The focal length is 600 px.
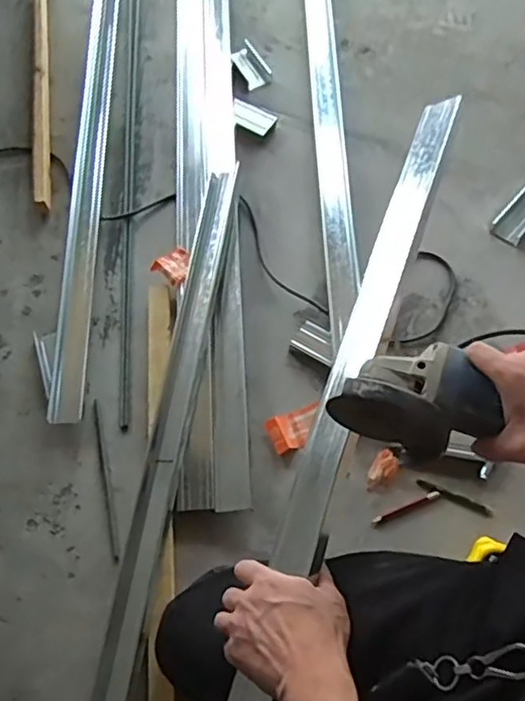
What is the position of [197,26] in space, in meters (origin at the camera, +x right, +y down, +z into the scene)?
(-0.124, -0.598, 1.153)

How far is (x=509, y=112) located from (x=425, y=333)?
1.499ft

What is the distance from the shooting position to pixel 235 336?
2.818ft

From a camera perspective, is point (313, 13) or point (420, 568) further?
point (313, 13)

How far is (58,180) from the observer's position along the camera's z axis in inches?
39.90

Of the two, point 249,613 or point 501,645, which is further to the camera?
point 249,613

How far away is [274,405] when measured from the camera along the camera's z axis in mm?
855

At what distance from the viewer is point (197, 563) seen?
0.740 meters

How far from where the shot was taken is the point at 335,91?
3.540ft

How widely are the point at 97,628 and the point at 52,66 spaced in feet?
3.156

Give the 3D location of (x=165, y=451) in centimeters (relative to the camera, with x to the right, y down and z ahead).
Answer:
(-12.9, 13.5, 78.4)

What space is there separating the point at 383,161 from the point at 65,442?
68.8 centimetres

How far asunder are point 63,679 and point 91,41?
1.086 m

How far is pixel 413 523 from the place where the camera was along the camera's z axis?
772 millimetres

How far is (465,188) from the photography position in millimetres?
1004

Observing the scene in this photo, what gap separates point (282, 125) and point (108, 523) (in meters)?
0.721

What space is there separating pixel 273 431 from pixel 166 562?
0.221 m

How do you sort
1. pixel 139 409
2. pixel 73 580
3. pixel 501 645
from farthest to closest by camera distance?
1. pixel 139 409
2. pixel 73 580
3. pixel 501 645

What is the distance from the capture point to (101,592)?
0.726 metres

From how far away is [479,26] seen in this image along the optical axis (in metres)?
1.160

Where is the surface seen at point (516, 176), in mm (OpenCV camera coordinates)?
(405, -276, 1009)

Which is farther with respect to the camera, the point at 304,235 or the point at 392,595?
the point at 304,235

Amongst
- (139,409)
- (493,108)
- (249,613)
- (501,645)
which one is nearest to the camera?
(501,645)
